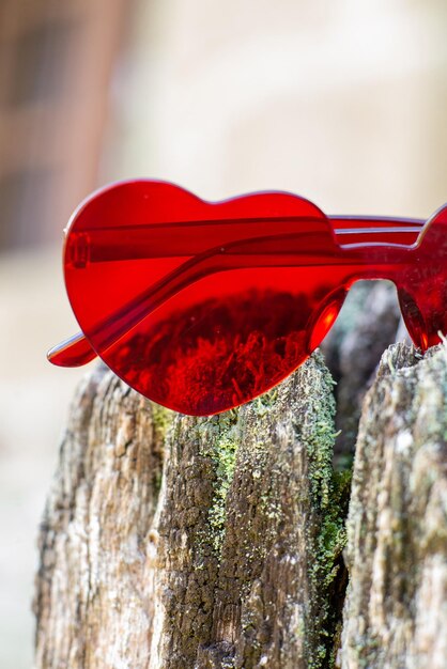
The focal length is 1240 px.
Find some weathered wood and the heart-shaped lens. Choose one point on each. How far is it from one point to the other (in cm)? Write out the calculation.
Weathered wood: pixel (196, 532), depth ~ 28.9 cm
Heart-shaped lens: pixel (201, 290), depth ~ 28.8 cm
Difference across the image ~ 5.6 cm
Depth difference = 28.9 - 28.8 = 0.1 cm
Total distance = sqrt(difference across the image**2 + depth difference**2) = sqrt(5.6**2 + 0.1**2) = 5.6 cm
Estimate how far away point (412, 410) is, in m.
0.25
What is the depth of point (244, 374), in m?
0.29
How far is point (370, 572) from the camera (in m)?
0.25
